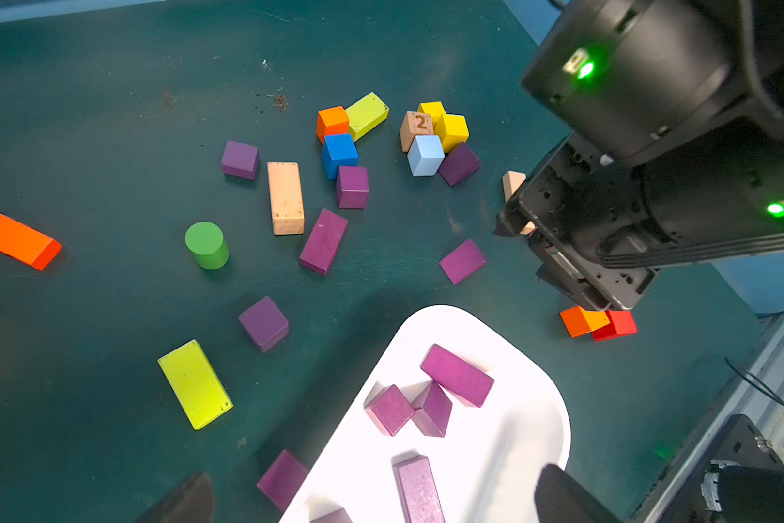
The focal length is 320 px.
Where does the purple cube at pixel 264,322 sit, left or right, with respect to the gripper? left
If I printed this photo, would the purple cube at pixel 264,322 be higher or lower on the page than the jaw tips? The purple cube at pixel 264,322 is higher in the photo.
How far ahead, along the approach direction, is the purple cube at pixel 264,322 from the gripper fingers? 16.1 centimeters or so.
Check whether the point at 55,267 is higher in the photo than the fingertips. Yes.
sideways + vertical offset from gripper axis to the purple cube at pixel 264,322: You'd move 8.8 centimeters to the left and 5.4 centimeters down.
